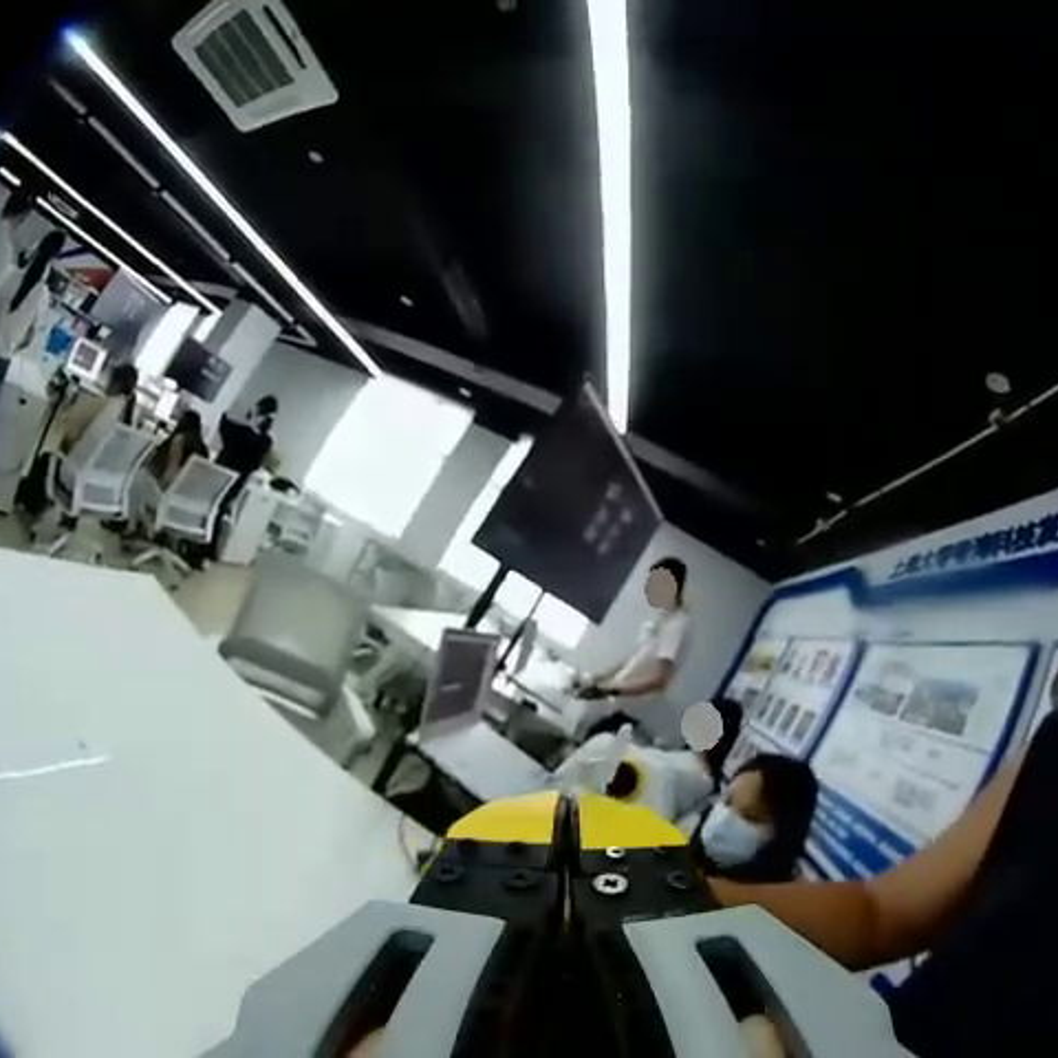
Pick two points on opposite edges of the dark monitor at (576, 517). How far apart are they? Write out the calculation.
Physical span ≈ 33.9 cm
Edges: (535, 583), (623, 445)
Span in pixels = √((623 − 535)² + (583 − 445)²) = 164 px
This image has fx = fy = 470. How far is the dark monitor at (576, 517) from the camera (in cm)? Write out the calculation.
Distance = focal length × physical span / span in pixels = 470 × 33.9 / 164 = 97.2 cm
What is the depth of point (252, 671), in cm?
127.5
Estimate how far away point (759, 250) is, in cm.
150.9
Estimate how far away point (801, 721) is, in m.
2.314
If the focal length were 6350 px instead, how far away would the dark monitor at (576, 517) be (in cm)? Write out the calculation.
Distance = focal length × physical span / span in pixels = 6350 × 33.9 / 164 = 1312.6 cm
